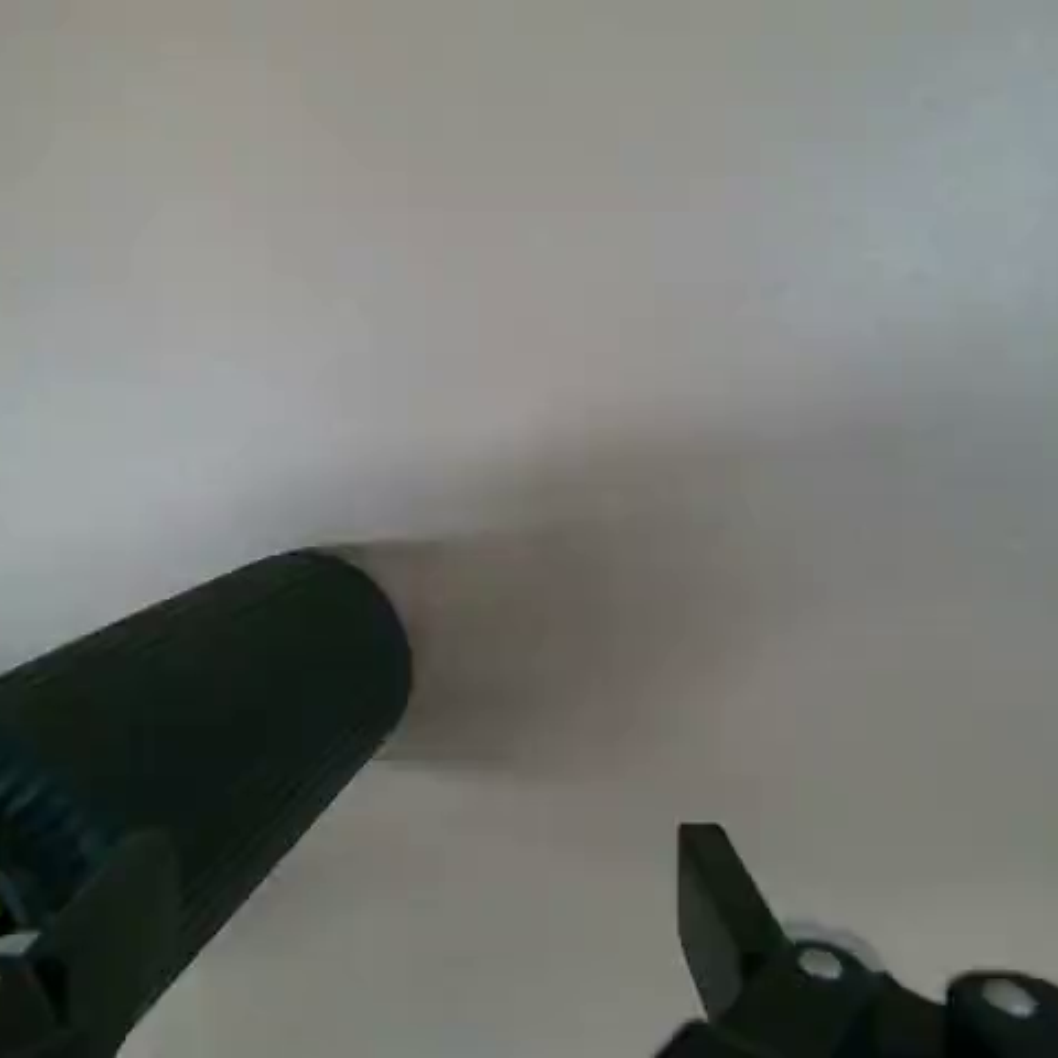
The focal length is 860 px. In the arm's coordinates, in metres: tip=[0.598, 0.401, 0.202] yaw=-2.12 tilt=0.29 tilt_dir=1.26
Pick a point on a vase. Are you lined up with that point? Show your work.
Vase: pixel (192, 719)
Where the gripper would land: (594, 586)
Gap right in the image ≈ -0.091 m
Gap up in the image ≈ -0.011 m
Image right, in the arm's axes = (cos(yaw), sin(yaw)) = (cos(-2.12), sin(-2.12)) = (-0.522, -0.853)
Image up, in the arm's axes = (-sin(yaw), cos(yaw)) = (0.853, -0.522)
Move = gap right · image right + gap up · image up = -0.091 · (-0.522, -0.853) + (-0.011) · (0.853, -0.522) = (0.038, 0.083) m
New position = tip + move = (0.598, 0.401) + (0.038, 0.083) = (0.636, 0.484) m
Distance to move = √(0.038² + 0.083²) = 0.091 m
Lined up (within 0.02 m)? 0.091 ≥ 0.02, so no
